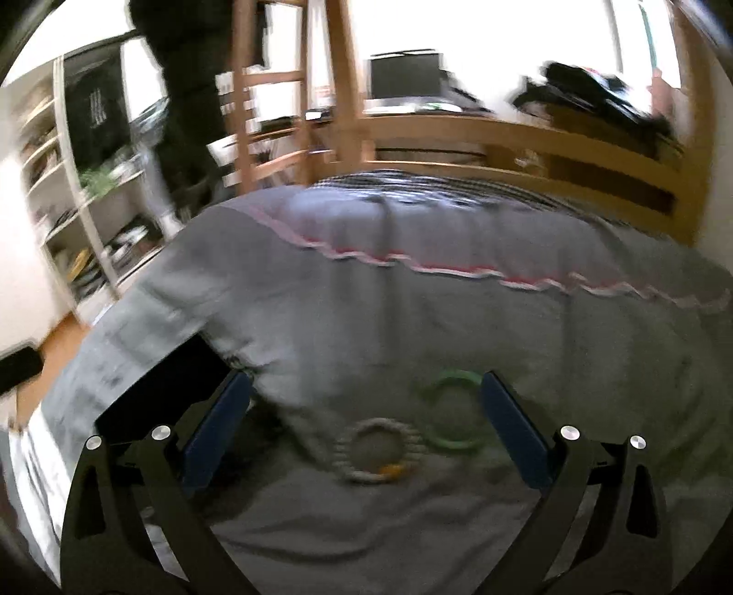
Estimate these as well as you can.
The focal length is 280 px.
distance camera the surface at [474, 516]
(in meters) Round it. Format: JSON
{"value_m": 0.16}
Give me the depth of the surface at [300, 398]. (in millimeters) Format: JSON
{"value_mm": 251}
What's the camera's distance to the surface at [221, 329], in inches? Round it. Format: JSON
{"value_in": 12}
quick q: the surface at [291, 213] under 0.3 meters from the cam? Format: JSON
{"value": false}
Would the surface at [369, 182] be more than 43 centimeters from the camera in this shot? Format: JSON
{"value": true}
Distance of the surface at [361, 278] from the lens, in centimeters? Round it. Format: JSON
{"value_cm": 36}
